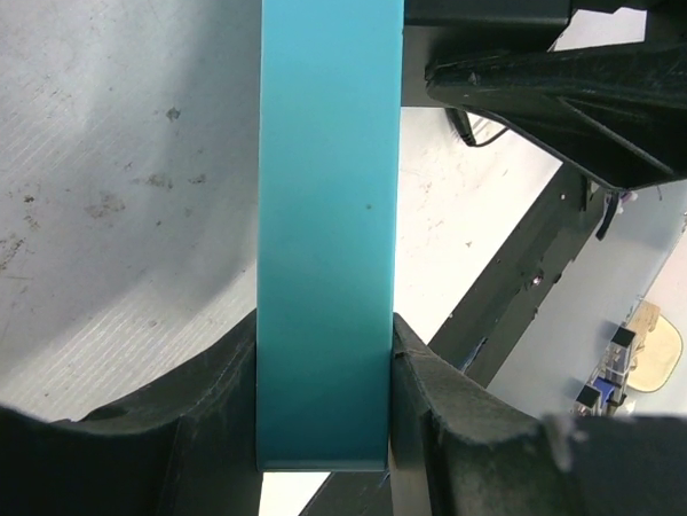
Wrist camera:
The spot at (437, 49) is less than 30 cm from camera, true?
yep
